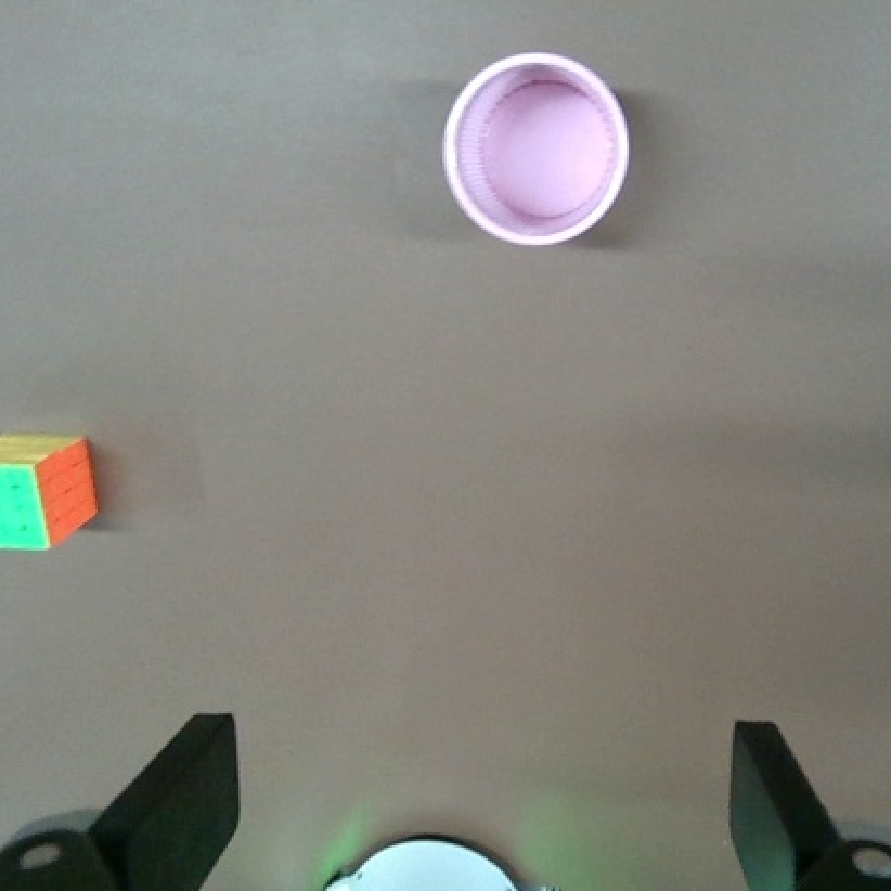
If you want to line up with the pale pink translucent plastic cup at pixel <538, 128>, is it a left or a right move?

The pale pink translucent plastic cup at pixel <538, 128>? right.

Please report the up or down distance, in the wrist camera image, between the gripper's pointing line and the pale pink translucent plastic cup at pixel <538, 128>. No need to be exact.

Jog 22 cm up.

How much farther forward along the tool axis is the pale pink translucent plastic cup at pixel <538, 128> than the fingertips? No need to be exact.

Around 35 cm to go.

